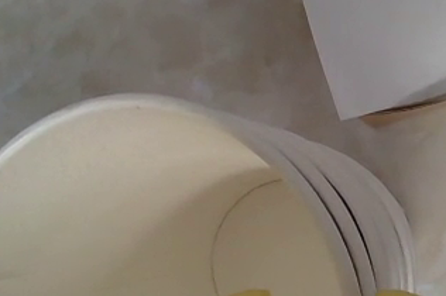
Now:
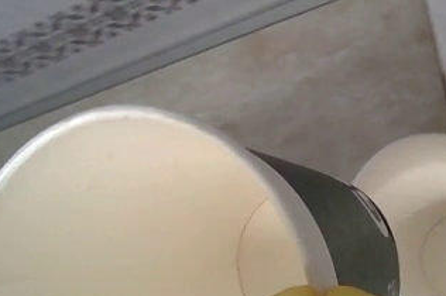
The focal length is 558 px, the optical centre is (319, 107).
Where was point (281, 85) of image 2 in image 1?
out of view
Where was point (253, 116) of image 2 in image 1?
[4, 12]
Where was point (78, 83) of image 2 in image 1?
out of view
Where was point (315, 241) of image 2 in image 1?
moved
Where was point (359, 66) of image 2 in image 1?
out of view
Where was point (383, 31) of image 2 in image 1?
out of view
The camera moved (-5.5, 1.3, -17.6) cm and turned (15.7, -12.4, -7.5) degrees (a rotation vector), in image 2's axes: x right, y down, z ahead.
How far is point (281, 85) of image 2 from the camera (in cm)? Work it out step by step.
Match in image 1: out of view, so can't triangulate
Depth ~ 59.7 cm
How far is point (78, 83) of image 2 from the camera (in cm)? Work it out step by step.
Match in image 1: out of view, so can't triangulate
Depth ~ 74.6 cm
